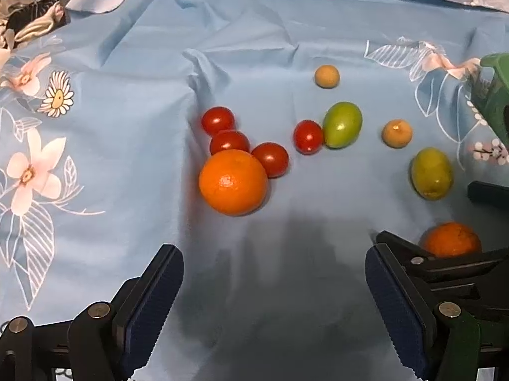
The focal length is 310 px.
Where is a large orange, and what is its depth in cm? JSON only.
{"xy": [233, 182], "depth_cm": 19.2}
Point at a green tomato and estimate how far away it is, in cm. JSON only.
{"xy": [343, 119], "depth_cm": 25.0}
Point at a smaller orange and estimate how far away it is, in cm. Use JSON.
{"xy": [449, 240], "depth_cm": 17.0}
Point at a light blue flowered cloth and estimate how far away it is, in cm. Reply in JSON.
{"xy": [274, 369], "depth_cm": 14.3}
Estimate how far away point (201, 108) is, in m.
0.26
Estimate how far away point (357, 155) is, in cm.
25.9
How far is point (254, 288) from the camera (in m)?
0.18
